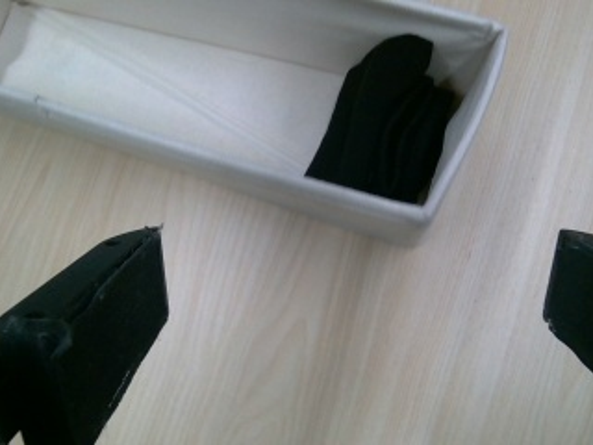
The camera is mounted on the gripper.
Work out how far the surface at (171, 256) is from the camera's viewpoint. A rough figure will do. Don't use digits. Three hundred nine millimetres.
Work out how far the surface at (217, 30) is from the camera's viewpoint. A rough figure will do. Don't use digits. Two hundred ninety-six millimetres.
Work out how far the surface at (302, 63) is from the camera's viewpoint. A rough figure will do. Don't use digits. Two hundred ninety-seven millimetres.
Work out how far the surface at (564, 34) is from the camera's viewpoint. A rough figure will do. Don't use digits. Two hundred seventy-two millimetres.
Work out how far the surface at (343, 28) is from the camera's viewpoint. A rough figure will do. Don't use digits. Two hundred forty-five millimetres.
